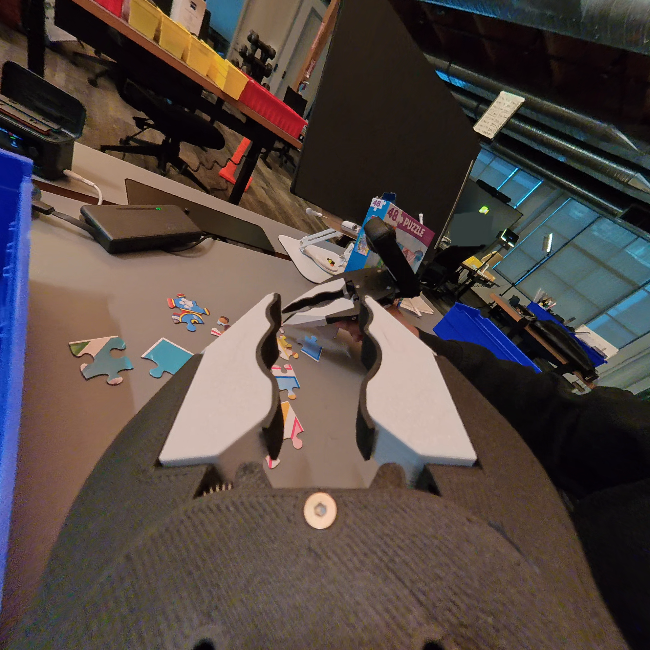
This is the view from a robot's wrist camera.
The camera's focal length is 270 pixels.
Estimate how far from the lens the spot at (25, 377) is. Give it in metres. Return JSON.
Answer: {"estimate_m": 0.194}
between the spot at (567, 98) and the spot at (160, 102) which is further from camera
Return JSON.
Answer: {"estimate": "spot at (567, 98)"}
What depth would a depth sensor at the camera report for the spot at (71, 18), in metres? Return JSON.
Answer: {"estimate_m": 1.006}
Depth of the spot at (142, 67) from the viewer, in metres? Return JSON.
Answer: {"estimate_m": 1.202}
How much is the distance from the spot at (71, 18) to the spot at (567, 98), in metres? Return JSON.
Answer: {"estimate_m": 5.807}
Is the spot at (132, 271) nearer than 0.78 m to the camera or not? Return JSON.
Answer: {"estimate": true}
